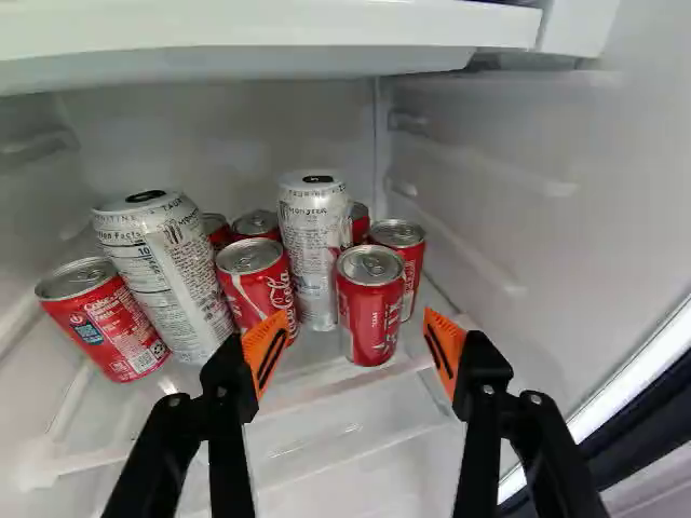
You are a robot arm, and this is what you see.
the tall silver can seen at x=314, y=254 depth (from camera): 0.23 m.
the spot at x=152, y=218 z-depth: 0.17 m.
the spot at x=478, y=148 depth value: 0.23 m.
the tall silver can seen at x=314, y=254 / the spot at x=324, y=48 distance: 0.15 m.
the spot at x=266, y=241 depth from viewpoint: 0.24 m.
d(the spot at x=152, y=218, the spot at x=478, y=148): 0.26 m.
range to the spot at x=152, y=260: 0.18 m.
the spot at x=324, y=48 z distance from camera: 0.10 m.
